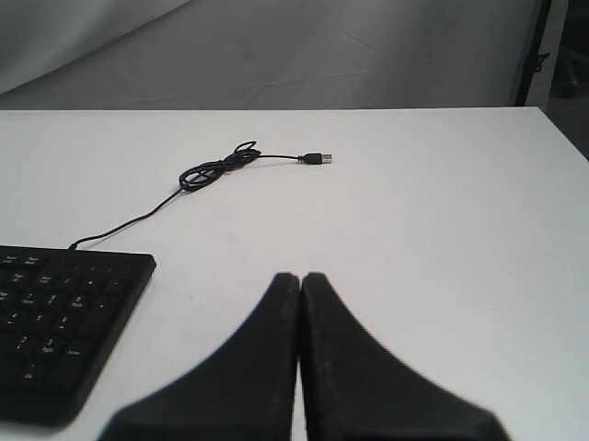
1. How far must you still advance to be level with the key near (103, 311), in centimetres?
About 17.9 centimetres.
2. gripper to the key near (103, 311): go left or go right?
Left.
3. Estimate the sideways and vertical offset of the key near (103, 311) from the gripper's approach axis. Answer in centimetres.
Left by 13.6 centimetres; down by 11.4 centimetres.
